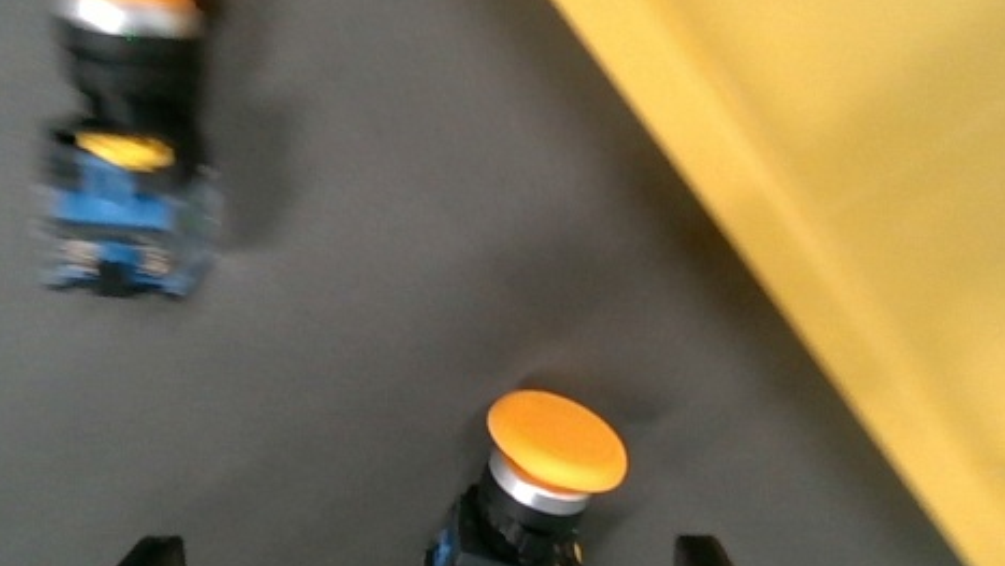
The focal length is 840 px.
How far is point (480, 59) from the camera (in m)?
0.207
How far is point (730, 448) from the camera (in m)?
0.246
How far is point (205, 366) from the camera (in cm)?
22.7
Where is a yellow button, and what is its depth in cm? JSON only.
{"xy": [551, 435], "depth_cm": 21.8}
